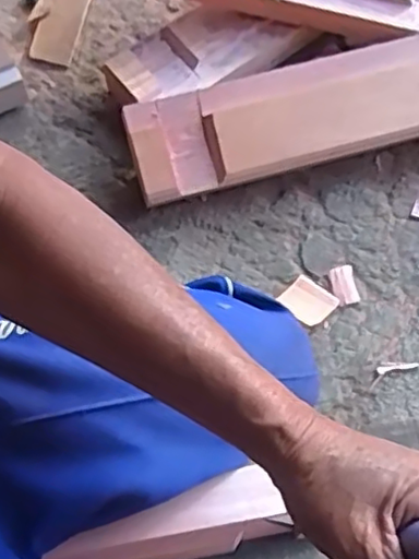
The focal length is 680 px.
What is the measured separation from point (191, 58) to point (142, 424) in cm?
55.4

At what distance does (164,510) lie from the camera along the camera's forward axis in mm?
512

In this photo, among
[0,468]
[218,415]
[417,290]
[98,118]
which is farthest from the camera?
[98,118]

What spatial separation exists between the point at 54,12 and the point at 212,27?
0.754 ft

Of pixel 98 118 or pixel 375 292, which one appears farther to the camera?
pixel 98 118

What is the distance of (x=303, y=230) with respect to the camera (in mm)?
844

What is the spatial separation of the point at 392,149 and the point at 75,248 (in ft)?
2.12

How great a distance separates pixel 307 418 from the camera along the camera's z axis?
14.18 inches

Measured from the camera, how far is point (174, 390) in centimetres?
37.6

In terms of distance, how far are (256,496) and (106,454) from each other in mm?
129

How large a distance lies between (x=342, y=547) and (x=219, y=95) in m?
0.60

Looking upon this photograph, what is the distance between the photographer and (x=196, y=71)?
888 mm

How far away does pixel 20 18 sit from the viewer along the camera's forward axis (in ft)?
3.23

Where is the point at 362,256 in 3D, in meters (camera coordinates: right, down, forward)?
(0.181, -0.024, 0.825)

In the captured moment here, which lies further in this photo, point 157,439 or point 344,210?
point 344,210

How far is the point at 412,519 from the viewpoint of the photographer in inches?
12.40

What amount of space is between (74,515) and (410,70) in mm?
639

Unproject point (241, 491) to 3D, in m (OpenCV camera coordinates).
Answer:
(0.025, 0.166, 0.516)

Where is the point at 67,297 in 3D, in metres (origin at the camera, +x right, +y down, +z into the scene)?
(-0.077, 0.011, 0.368)

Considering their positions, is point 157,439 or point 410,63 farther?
point 410,63

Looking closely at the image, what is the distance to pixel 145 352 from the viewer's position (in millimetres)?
369

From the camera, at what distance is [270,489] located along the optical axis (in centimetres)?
51.8

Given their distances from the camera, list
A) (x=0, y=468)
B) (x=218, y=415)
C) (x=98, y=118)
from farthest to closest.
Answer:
(x=98, y=118) > (x=0, y=468) > (x=218, y=415)
